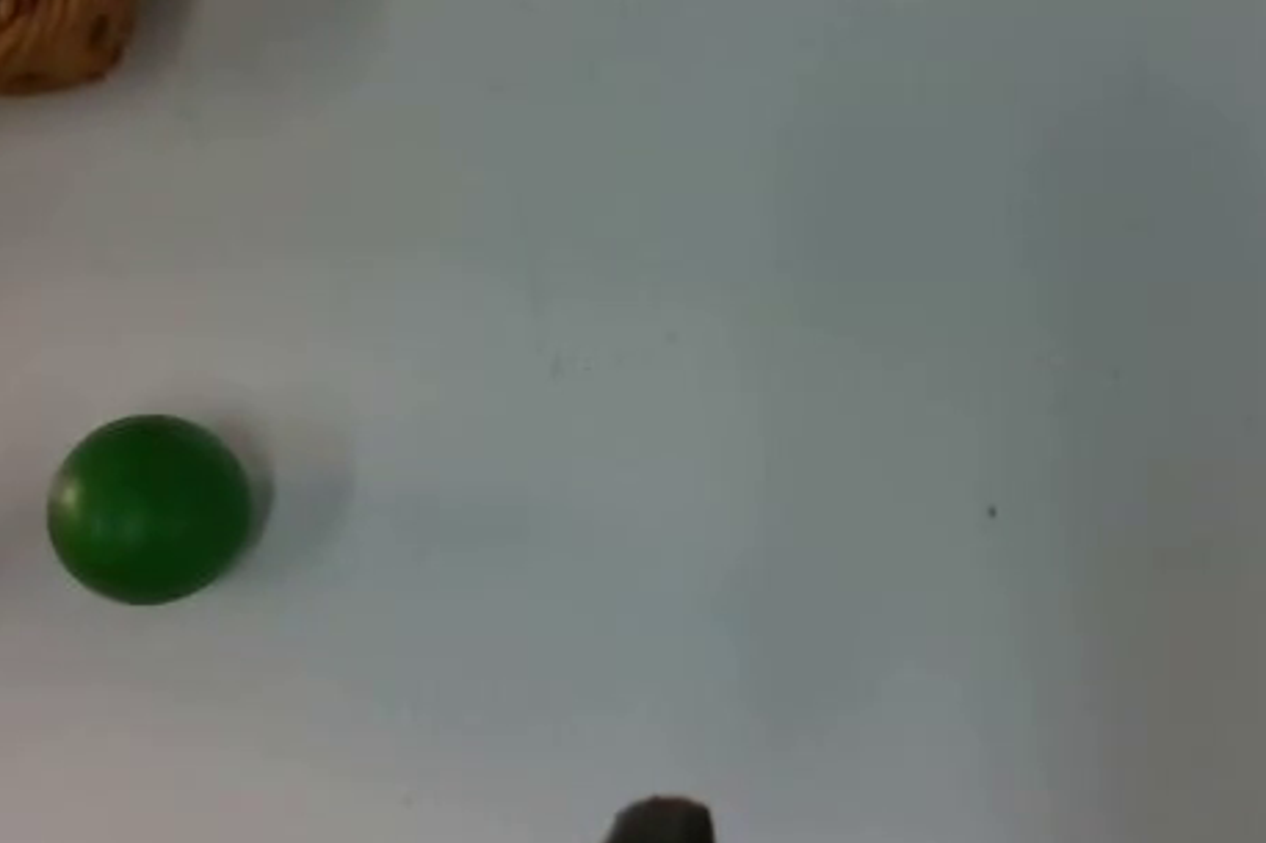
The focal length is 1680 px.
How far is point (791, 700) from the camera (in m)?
0.394
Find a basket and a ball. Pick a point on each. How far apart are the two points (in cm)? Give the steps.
Basket: at (48, 6), depth ~ 38.4 cm
Ball: at (150, 498), depth ~ 38.5 cm
Offset in the image plane ~ 11.3 cm
Depth offset = 38.5 - 38.4 = 0.1 cm
Straight-line distance = sqrt(offset in the image plane**2 + depth offset**2) = sqrt(11.3**2 + 0.1**2) = 11.3 cm
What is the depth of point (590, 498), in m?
0.410
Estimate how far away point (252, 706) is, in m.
0.409
